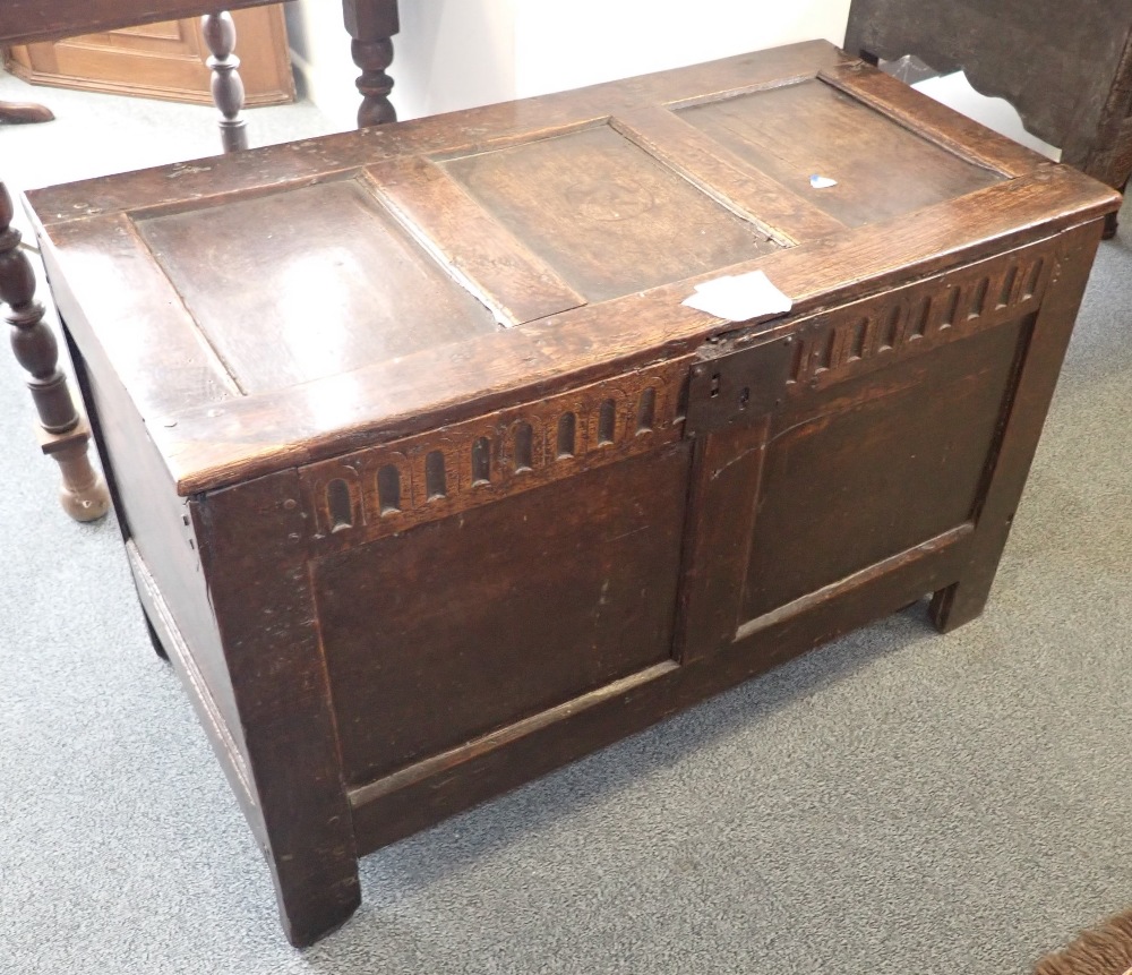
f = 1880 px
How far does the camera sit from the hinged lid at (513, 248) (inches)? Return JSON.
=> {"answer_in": 72.0}
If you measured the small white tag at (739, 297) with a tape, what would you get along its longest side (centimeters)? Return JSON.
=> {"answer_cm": 10.0}
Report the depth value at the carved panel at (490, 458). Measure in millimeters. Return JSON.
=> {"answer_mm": 1675}
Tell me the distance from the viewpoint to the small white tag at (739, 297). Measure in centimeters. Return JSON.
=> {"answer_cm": 175.8}
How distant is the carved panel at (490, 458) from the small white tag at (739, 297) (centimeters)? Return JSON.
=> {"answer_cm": 28.8}
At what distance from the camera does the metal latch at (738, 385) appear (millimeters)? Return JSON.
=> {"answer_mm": 1774}
